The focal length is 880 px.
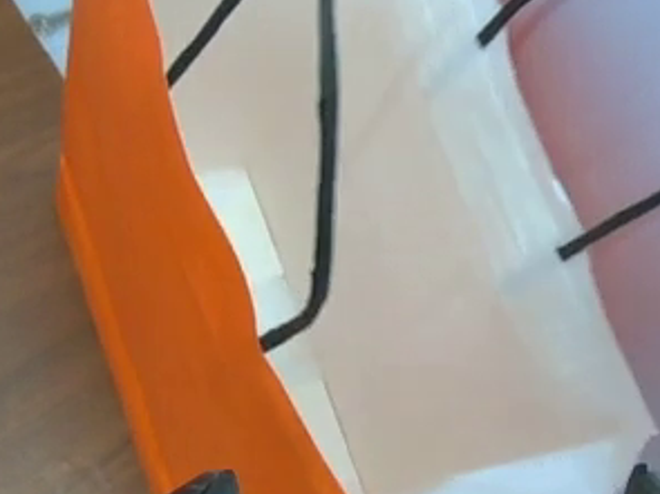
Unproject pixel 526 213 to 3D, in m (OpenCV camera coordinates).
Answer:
(0.064, -0.011, 0.287)

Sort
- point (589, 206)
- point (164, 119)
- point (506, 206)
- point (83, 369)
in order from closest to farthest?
point (164, 119) < point (506, 206) < point (589, 206) < point (83, 369)

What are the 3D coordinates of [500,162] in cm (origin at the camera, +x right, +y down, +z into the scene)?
(5.7, -2.8, 29.7)

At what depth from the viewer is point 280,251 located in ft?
1.696

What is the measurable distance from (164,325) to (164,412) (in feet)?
0.198

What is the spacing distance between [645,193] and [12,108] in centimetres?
36.1

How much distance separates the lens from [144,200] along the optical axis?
31.0cm

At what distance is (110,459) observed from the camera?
46.3 centimetres

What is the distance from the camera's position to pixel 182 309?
11.69 inches

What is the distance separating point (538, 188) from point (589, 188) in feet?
0.143

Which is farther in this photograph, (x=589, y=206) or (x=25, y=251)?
(x=25, y=251)

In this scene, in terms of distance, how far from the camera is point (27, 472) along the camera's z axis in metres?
0.449

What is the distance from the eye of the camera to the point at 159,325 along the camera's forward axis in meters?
0.338

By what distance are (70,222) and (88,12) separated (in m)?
0.167

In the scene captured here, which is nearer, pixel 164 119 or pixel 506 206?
pixel 164 119

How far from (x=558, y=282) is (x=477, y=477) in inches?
2.91

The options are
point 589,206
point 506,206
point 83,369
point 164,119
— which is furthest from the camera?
point 83,369

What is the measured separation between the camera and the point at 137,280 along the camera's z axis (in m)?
0.352

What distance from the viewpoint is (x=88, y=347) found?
48.2 cm

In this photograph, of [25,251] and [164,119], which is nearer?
[164,119]

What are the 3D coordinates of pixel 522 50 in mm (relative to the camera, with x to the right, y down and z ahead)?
(68, -69, 318)

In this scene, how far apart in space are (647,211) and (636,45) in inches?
2.12

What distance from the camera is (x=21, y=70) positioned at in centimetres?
52.9
